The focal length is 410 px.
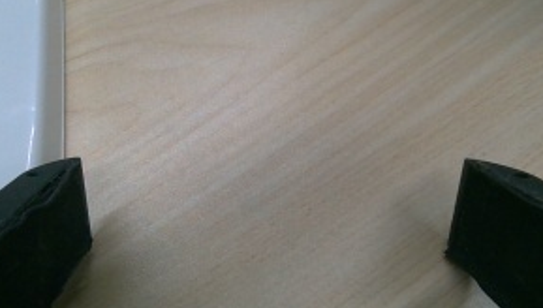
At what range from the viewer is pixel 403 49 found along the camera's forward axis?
137mm

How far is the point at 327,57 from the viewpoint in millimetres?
133

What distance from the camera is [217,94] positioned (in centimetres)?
12.3

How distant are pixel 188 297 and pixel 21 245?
45 millimetres

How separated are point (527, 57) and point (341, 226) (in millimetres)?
87

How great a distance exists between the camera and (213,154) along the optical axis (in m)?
0.12

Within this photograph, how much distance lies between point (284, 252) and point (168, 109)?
54 millimetres

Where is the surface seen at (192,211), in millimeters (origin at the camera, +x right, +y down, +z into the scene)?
(-21, 15, 107)

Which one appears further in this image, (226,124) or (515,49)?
(515,49)

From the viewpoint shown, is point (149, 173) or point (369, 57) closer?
point (149, 173)

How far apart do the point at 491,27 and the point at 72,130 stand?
0.458 feet

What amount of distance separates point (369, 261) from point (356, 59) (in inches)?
2.53

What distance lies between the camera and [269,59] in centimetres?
13.1

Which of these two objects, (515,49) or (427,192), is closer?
(427,192)

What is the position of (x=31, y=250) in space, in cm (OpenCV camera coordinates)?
(-4.1, 1.7, 6.6)

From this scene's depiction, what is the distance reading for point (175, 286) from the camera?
98mm

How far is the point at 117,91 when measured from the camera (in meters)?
0.12

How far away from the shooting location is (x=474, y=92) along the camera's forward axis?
5.15 inches

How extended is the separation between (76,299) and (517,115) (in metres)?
0.13

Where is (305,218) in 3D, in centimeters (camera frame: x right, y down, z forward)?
(0.9, 1.7, 10.9)

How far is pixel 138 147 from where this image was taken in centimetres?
11.4
